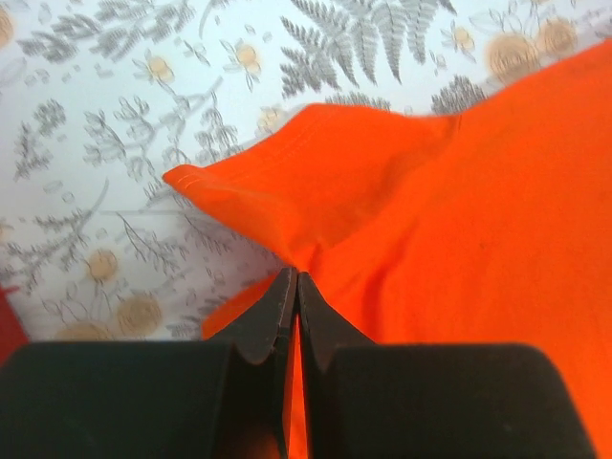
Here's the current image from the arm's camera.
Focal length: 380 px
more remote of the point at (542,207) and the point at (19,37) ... point at (542,207)
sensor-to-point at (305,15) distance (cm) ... 25.4
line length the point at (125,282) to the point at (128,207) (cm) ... 4.8
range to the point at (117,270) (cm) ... 23.9
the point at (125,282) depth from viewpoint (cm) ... 23.9
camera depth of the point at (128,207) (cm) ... 24.0
